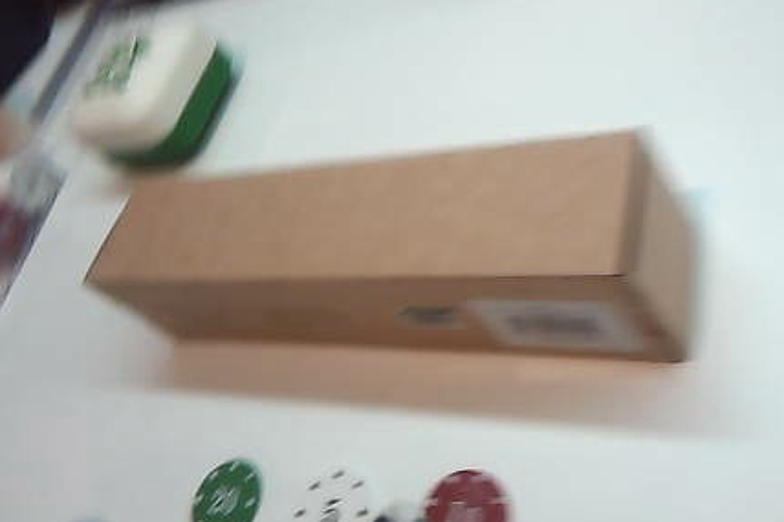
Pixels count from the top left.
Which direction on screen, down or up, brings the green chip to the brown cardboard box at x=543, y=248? Up
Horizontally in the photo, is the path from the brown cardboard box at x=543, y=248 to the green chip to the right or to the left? Left
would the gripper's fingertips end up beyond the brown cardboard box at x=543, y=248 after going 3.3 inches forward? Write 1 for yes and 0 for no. 0
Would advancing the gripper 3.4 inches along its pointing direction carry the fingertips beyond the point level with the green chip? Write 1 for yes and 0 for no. 0
